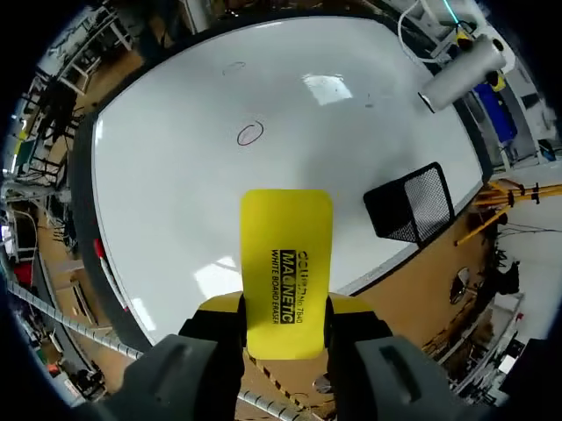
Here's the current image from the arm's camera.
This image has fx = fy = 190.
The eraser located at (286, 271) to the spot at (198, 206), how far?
The real-world distance between the eraser located at (286, 271) and the spot at (198, 206) is approximately 199mm.

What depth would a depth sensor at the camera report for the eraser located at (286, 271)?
The eraser located at (286, 271) lies at roughly 92mm from the camera.

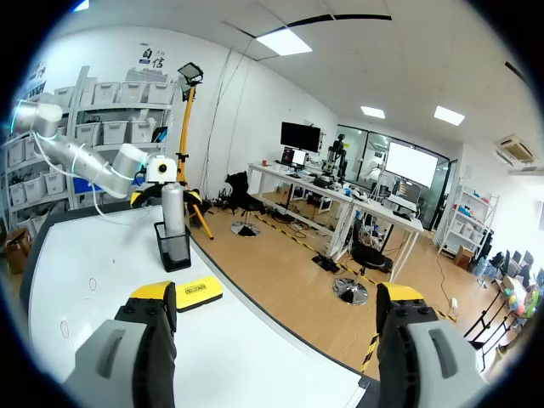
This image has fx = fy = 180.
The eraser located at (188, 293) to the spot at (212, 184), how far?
The real-world distance between the eraser located at (188, 293) and the spot at (212, 184) is approximately 2690mm.

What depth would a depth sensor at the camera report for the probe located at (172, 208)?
The probe located at (172, 208) lies at roughly 330mm from the camera.

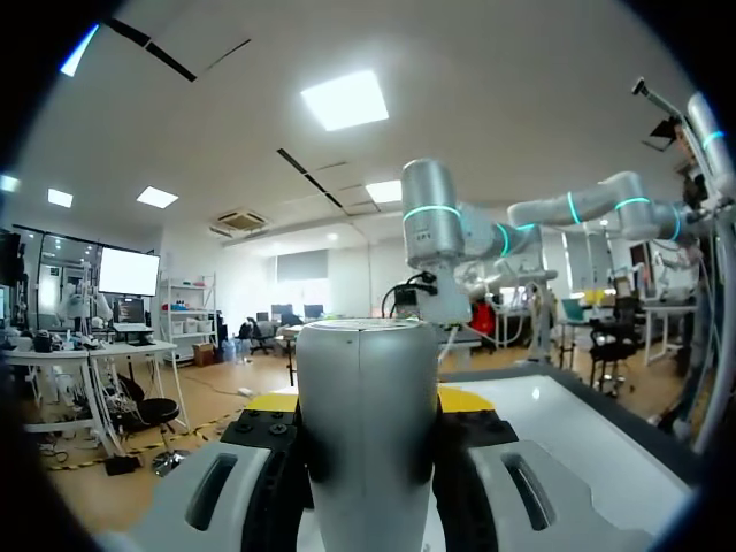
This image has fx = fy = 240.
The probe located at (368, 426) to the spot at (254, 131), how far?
The real-world distance between the probe located at (368, 426) and the spot at (254, 131) is approximately 2492mm.

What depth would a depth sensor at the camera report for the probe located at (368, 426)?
The probe located at (368, 426) lies at roughly 67mm from the camera.

